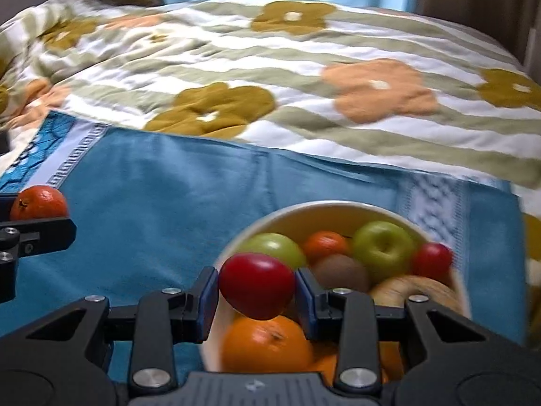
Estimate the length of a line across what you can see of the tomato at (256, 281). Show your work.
True span ~ 2.5 cm
Edge pixels: (241, 313), (269, 256)
Span in pixels = sqrt((269 - 241)**2 + (313 - 256)**2) = 64 px
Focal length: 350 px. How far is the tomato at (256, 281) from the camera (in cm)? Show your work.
Distance from the camera = focal length * true span / span in pixels = 350 * 2.5 / 64 = 13.7 cm
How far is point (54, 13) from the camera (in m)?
1.081
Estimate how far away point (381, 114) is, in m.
0.716
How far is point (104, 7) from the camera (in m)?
1.342
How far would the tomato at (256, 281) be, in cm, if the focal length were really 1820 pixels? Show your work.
Distance from the camera = focal length * true span / span in pixels = 1820 * 2.5 / 64 = 71.1 cm
